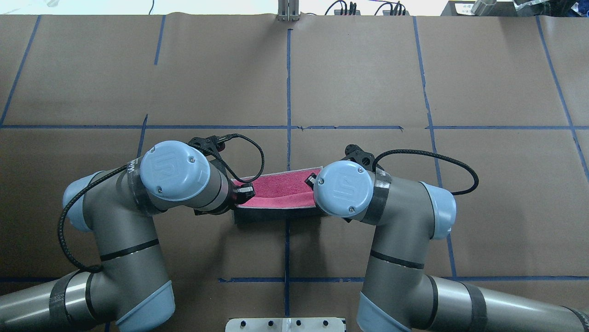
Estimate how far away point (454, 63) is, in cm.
97.9
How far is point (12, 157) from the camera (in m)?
0.857
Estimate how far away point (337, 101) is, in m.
0.930
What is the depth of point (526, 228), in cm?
80.1
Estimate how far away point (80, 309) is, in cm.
41.1
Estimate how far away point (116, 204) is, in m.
0.421
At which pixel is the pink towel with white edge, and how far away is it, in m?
(289, 189), 0.827 m
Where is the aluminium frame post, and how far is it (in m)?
(288, 10), 0.990 m
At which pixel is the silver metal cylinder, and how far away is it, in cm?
(481, 8), 107.9 cm
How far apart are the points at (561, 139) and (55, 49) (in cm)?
150.0
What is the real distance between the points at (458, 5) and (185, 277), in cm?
120.1
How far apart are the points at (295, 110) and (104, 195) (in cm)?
58.7
